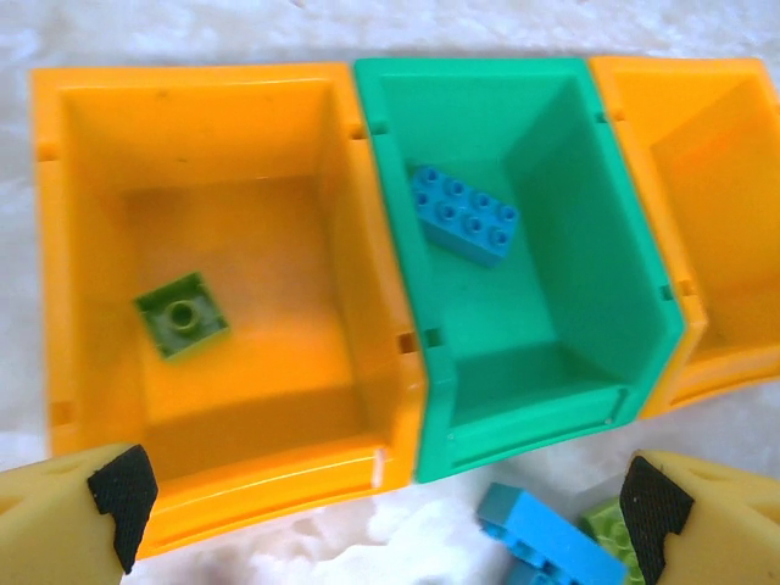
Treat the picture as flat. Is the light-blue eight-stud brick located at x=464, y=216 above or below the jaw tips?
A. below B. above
B
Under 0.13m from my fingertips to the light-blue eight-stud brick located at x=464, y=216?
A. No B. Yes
A
